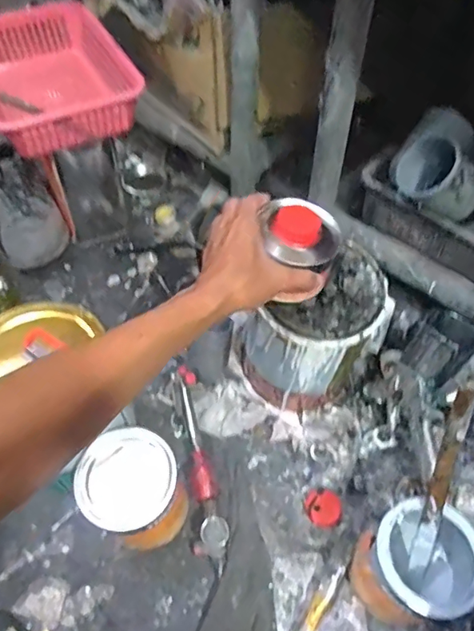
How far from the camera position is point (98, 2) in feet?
2.762

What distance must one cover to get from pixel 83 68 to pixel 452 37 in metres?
0.683

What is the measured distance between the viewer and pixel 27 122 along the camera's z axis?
0.667 metres

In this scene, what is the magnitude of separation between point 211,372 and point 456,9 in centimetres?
78.0

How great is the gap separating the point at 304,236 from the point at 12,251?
56.4 centimetres

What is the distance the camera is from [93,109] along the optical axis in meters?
0.688

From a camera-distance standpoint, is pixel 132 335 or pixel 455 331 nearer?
pixel 132 335

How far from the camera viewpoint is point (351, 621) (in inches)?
21.54

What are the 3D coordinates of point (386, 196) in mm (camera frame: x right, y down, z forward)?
(215, -171, 721)

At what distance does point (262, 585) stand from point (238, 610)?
0.039 m

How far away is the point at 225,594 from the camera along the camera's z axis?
583mm

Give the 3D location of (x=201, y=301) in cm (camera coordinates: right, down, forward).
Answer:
(-3.0, -1.2, 41.9)

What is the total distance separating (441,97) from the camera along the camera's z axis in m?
1.005

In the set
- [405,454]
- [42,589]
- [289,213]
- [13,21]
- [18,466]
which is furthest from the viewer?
[13,21]

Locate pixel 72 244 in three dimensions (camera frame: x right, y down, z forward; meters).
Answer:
(-0.301, -0.129, 0.914)

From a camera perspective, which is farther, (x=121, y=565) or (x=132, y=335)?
(x=121, y=565)

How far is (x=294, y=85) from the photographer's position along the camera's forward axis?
2.755 ft

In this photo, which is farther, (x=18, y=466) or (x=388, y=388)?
(x=388, y=388)

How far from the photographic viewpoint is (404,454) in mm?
702

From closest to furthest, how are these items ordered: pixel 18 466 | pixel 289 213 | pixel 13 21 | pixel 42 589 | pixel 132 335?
pixel 18 466 → pixel 132 335 → pixel 289 213 → pixel 42 589 → pixel 13 21

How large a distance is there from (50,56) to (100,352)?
76.5 centimetres

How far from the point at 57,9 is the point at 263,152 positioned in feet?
1.372

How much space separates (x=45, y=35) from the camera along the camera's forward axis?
2.850 ft
